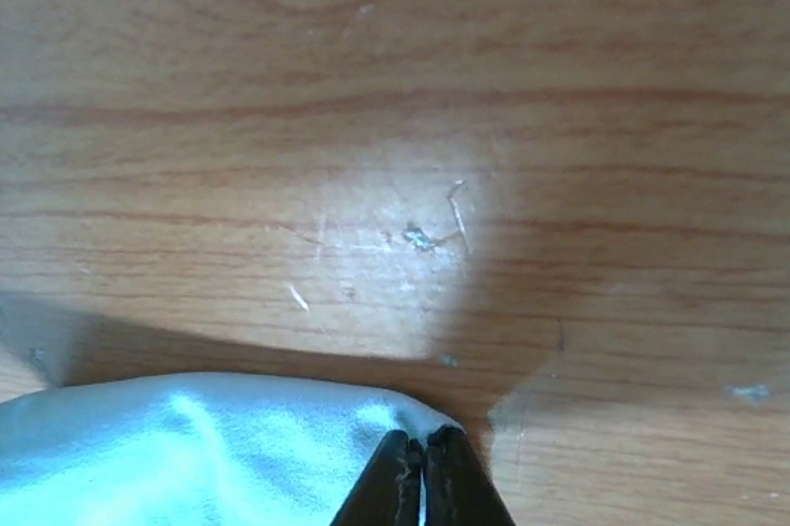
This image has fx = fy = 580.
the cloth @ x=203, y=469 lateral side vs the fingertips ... left
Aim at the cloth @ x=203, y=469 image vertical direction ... down
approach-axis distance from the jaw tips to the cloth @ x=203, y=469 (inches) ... 0.5
